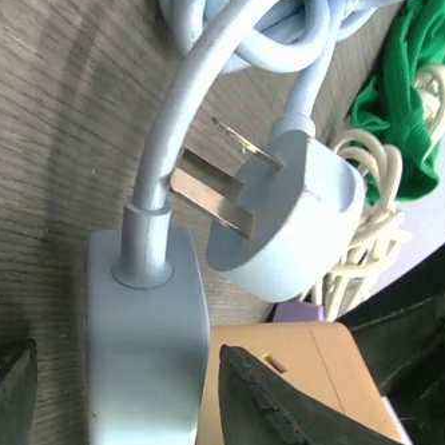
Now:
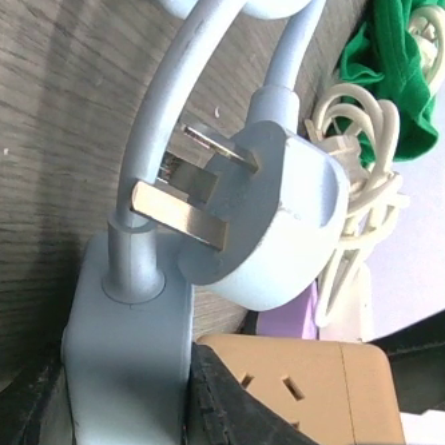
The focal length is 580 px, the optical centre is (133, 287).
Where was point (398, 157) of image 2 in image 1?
[401, 197]
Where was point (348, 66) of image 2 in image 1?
[358, 113]
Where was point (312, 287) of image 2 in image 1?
[317, 311]
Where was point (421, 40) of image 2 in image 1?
[425, 94]
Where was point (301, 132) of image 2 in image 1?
hidden
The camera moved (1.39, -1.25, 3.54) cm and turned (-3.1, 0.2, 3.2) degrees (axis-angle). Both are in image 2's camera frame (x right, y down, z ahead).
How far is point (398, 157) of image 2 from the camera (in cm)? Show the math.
In image 1: (401, 197)
Lens distortion: small
With the camera's turn undone = (401, 197) rotated by (3.1, -0.2, -3.2) degrees = (395, 150)
Shift in y = 150 − 157 = -7 px, too small to triangulate
Depth by eye ≈ 39.8 cm
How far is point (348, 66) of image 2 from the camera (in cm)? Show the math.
In image 1: (358, 113)
Lens distortion: small
With the camera's turn undone = (358, 113) rotated by (3.1, -0.2, -3.2) degrees = (349, 66)
Shift in x = 349 − 348 = 1 px, too small to triangulate
Depth by eye ≈ 35.9 cm
